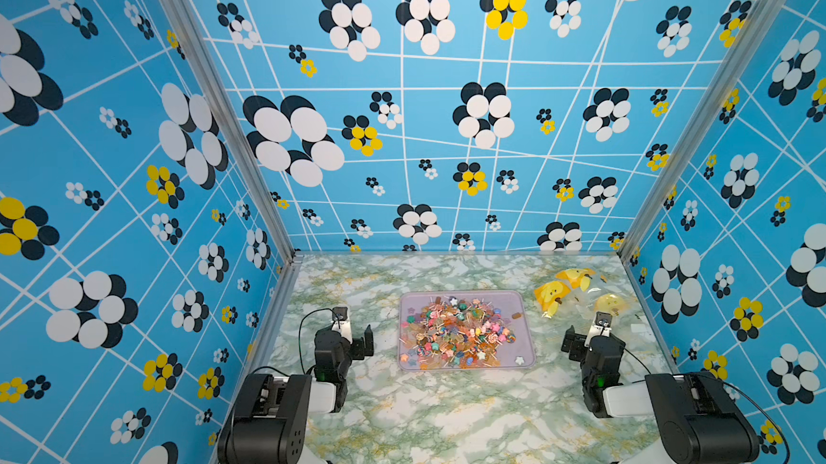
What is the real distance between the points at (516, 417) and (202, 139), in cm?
100.5
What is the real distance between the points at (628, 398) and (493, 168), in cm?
69.8
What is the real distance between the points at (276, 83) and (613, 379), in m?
1.028
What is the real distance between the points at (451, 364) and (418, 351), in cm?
10.0
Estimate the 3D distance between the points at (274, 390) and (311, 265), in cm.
73.0
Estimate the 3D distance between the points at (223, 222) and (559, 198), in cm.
96.1
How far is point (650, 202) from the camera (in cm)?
107.6
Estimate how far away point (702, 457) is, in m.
0.451
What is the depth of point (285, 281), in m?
1.199
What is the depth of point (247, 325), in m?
1.032
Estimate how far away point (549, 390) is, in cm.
92.1
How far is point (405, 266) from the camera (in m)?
1.195
